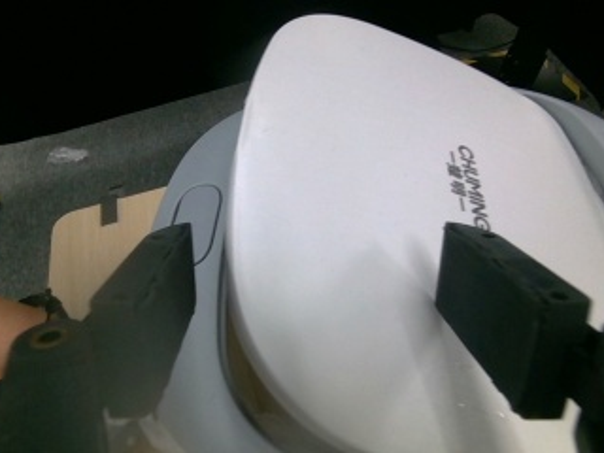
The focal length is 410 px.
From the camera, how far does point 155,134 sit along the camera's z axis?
4.975 ft

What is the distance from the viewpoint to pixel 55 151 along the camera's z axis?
1.50 m

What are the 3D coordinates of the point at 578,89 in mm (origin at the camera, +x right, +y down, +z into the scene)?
(939, -467, 1438)

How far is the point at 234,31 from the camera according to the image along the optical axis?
125.4 cm

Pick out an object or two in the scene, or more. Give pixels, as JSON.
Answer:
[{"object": "lid", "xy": [370, 178]}]

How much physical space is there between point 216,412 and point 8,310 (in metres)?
0.26

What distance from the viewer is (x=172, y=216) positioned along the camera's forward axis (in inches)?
6.85

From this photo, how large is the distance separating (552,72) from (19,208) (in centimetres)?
193.4

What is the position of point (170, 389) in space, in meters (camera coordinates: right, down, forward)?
(-0.044, 0.054, 0.134)

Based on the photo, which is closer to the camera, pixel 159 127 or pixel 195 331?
pixel 195 331

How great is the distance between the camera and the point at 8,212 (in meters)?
1.35

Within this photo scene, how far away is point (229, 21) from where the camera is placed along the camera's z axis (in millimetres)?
1224

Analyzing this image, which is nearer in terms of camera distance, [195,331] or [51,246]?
[195,331]

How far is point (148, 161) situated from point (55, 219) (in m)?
0.36

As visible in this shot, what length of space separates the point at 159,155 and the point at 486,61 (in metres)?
1.29

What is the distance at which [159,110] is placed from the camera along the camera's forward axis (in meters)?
1.59

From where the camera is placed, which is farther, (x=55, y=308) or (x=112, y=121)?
(x=112, y=121)

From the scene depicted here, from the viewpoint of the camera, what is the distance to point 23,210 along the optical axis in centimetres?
134.7
